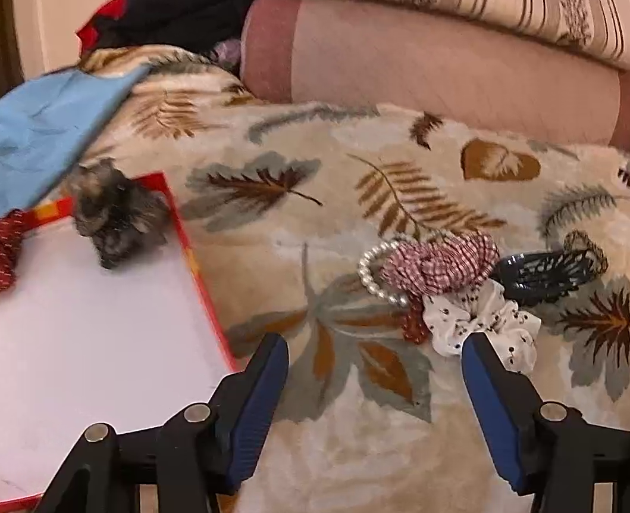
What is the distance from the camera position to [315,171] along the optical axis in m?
0.397

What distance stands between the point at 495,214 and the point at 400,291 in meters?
0.163

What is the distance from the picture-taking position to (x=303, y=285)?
0.942ft

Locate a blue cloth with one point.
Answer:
[10,144]

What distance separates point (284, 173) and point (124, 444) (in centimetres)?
35.0

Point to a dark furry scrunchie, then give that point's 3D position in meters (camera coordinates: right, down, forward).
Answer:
[118, 215], at (-0.166, -0.032, 0.274)

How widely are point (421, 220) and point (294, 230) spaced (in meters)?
0.127

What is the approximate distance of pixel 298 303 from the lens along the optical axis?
0.276m

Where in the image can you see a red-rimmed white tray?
[188,252]

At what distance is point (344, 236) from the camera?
0.324 metres

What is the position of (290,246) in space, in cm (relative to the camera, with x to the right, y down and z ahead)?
(-2.1, -0.9, 31.2)

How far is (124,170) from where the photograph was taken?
386 mm

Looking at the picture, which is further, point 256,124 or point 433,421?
point 256,124

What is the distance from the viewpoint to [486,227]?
13.40 inches

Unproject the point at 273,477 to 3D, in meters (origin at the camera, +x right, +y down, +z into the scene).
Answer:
(-0.028, 0.126, 0.184)

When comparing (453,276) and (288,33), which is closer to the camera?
(453,276)

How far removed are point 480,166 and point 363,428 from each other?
35.7 cm

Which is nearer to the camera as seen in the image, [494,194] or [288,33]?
[494,194]

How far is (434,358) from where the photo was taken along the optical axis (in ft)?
0.810

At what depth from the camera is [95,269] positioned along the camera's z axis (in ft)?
0.904
